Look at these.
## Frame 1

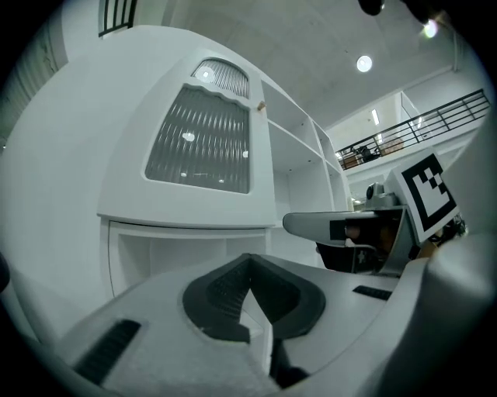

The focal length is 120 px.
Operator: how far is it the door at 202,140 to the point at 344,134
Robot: 222.0 inches
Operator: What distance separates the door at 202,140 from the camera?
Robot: 7.7 inches
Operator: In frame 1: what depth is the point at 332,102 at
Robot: 123.5 inches
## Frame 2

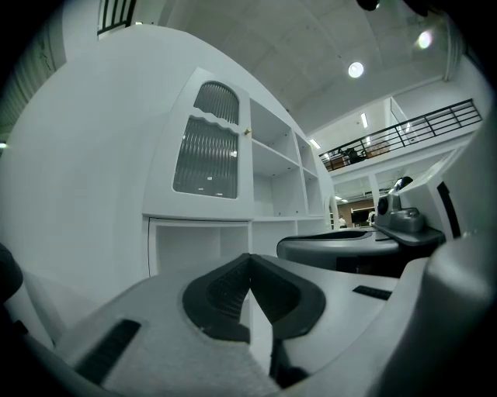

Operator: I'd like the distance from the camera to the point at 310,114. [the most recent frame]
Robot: 151.3 inches
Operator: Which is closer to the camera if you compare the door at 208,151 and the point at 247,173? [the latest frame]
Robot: the door at 208,151
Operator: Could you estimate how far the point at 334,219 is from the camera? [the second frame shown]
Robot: 67.3 inches
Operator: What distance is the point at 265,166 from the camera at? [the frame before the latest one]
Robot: 10.0 inches
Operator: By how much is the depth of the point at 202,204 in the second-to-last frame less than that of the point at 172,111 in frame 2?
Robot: 3.5 inches
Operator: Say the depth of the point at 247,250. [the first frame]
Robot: 11.1 inches
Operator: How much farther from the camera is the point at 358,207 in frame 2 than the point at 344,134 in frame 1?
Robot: 47.5 inches
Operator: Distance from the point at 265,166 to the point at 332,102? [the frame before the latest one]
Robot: 216.9 inches
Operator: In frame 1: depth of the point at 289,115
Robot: 23.6 inches
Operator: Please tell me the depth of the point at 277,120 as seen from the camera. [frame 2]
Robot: 26.7 inches
